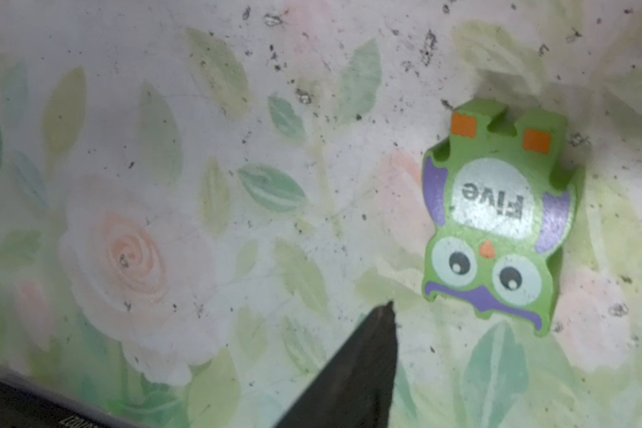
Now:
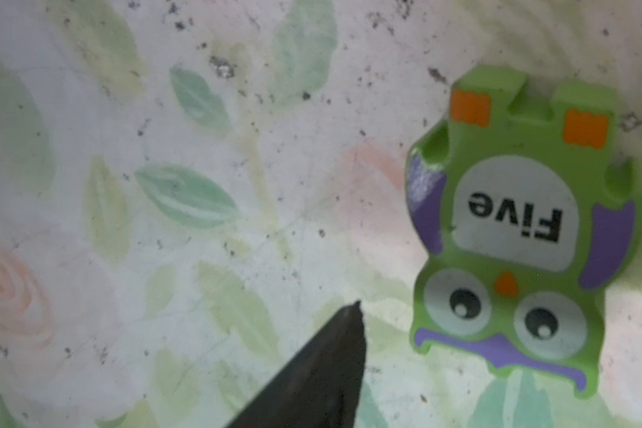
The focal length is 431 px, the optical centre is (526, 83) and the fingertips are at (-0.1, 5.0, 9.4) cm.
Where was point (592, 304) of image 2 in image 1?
[545, 265]
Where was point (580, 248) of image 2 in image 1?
[535, 223]
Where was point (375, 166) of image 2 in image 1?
[403, 168]
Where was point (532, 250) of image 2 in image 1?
[504, 224]
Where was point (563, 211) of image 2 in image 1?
[524, 196]
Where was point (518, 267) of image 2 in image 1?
[494, 236]
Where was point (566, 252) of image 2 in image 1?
[526, 226]
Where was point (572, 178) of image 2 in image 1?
[529, 174]
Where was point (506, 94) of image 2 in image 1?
[487, 117]
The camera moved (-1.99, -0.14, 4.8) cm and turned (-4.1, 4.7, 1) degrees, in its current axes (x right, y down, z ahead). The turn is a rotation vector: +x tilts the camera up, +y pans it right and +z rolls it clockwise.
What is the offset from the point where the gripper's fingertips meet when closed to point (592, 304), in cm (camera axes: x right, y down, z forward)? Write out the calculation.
Same point in image 1: (545, 265)
Lens distortion: small
Corrected for the turn = (545, 265) rotated by (4.1, -4.7, -1) degrees = (512, 230)
Shift in x = 512 − 592 = -80 px
Pixels from centre = 512 − 526 = -14 px
Depth = (focal length × move right − pixels from centre × move ahead) / shift = (431 × (-1.99) − (-14) × 4.8) / (-80) = (-857.69 − (-67.2)) / (-80) = -790.49 / (-80) = 9.9 cm
Right of the camera ≈ 1.5 cm
Down from the camera ≈ 4.7 cm
From the fingertips = (right, down, depth) − fingertips = (1.5, 4.7, 9.9) − (-0.1, 5.0, 9.4) = (1.6, -0.3, 0.5) cm
Between the fingers? maybe
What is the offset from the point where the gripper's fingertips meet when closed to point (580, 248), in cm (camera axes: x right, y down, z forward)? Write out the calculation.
Same point in image 1: (535, 223)
Lens distortion: small
Corrected for the turn = (535, 223) rotated by (4.1, -4.7, -1) degrees = (502, 190)
Shift in x = 502 − 580 = -78 px
Pixels from centre = 502 − 526 = -24 px
Depth = (focal length × move right − pixels from centre × move ahead) / shift = (431 × (-1.99) − (-24) × 4.8) / (-78) = (-857.69 − (-115.2)) / (-78) = -742.49 / (-78) = 9.5 cm
Right of the camera ≈ 1.2 cm
Down from the camera ≈ 3.4 cm
From the fingertips = (right, down, depth) − fingertips = (1.2, 3.4, 9.5) − (-0.1, 5.0, 9.4) = (1.3, -1.6, 0.1) cm
Between the fingers? maybe
